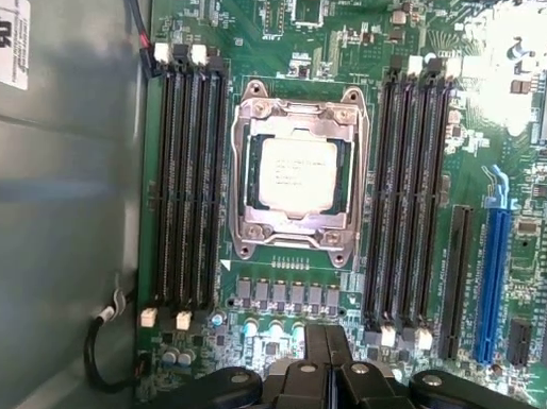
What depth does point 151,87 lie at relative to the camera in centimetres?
24.8

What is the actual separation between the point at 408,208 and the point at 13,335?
7.72 inches

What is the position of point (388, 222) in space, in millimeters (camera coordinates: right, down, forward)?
(66, 10, 236)

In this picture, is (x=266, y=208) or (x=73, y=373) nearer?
(x=73, y=373)

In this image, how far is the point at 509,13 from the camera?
9.05 inches

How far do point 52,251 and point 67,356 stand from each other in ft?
0.174

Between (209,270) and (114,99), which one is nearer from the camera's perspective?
(114,99)

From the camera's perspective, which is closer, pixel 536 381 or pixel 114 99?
pixel 114 99

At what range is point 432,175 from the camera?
0.233 metres

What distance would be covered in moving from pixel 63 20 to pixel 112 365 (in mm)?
171

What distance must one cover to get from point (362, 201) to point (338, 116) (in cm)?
5.0

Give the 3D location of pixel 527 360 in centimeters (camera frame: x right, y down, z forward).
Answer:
(14.5, 9.0, 22.8)

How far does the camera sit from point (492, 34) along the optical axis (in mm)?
231

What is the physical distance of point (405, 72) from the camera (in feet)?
0.750

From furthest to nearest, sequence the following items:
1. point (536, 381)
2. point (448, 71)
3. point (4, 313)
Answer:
point (536, 381)
point (448, 71)
point (4, 313)

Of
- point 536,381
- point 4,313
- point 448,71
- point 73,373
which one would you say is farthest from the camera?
point 536,381

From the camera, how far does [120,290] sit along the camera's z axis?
0.238 m

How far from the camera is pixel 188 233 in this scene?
0.246 metres

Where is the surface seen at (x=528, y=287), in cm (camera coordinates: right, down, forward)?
(15.0, 4.9, 23.5)

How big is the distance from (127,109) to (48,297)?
0.107 metres

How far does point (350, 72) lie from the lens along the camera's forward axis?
23.9 centimetres

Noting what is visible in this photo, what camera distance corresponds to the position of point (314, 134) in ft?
0.770

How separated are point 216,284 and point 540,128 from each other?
20.7 centimetres
